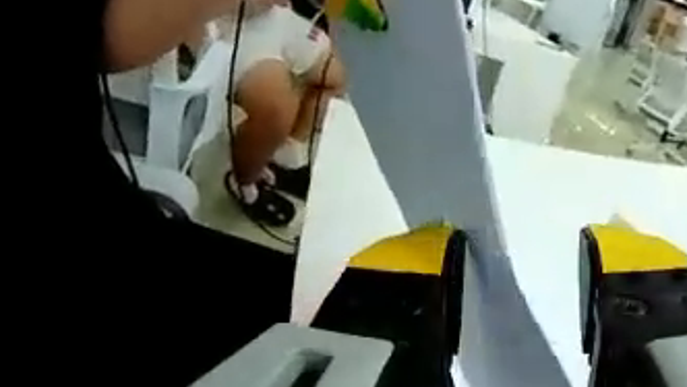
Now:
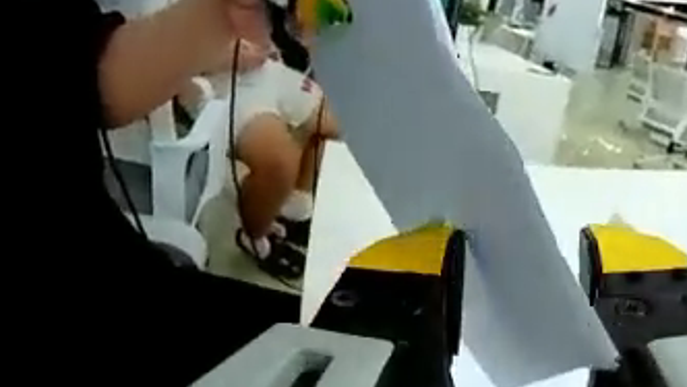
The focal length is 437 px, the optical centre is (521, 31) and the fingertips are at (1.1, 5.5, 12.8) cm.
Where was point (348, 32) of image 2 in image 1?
[381, 37]
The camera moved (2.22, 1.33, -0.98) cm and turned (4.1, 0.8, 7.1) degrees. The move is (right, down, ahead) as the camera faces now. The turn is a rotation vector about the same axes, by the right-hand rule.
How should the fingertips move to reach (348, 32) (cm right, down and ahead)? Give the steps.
Same point in image 1: (381, 37)
Lens distortion: too large to triangulate
Estimated depth: about 25.4 cm
Right of the camera: about -10.6 cm
Down from the camera: about 0.1 cm
Offset = (right, down, depth) - fingertips = (-10.6, 0.1, 25.4) - (1.1, 5.5, 12.8) = (-11.7, -5.4, 12.6) cm
If I closed now, would that point be between the fingertips? no
